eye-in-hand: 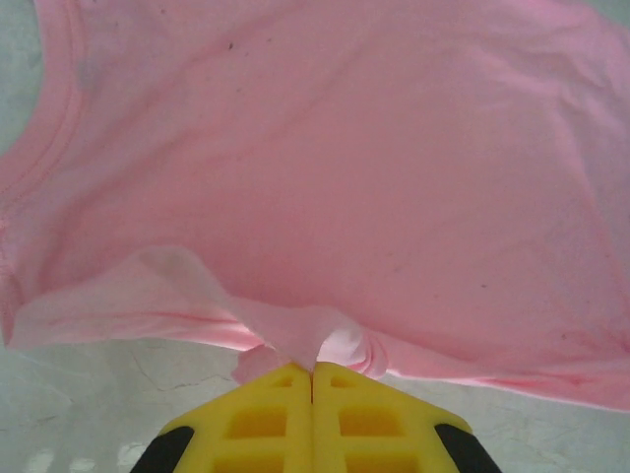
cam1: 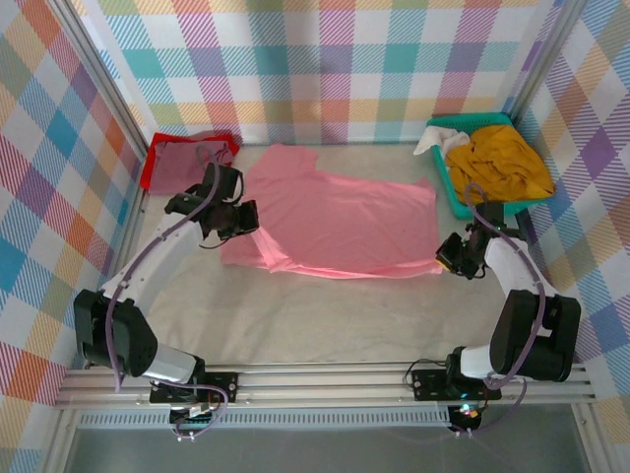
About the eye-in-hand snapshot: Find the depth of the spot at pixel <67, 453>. 22.2 centimetres
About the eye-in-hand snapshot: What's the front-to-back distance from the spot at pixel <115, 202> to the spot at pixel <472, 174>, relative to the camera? 8.8 centimetres
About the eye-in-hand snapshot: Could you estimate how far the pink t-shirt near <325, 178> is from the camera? 27.4 centimetres
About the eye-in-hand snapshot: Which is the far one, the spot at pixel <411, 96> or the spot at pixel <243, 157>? the spot at pixel <411, 96>
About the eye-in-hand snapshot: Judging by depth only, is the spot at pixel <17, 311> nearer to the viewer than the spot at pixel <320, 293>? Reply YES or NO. YES
